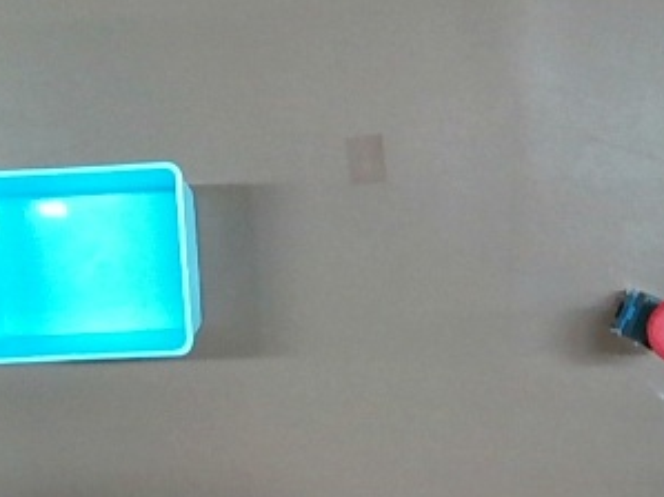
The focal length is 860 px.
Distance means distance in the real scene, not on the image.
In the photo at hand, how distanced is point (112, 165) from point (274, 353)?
0.16 metres

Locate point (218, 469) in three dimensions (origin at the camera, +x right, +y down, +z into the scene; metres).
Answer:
(-0.076, 0.147, 0.563)

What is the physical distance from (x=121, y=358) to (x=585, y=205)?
317mm

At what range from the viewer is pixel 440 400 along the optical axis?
1.833 ft

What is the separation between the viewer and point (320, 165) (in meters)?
0.56

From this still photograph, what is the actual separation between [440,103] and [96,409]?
0.30 meters

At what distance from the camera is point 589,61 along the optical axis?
1.812ft

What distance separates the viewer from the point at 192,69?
1.831ft

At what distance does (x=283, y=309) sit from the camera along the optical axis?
0.56 metres

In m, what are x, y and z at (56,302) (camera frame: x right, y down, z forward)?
(-0.181, 0.037, 0.569)

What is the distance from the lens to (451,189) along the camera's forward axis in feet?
1.82

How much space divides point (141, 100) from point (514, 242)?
254mm

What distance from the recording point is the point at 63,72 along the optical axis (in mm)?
560

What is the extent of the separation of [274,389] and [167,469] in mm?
90

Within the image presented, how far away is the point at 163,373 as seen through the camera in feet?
1.85

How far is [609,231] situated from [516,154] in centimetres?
7.8

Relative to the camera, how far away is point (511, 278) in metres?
0.56

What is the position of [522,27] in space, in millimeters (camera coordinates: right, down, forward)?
(119, -137, 553)
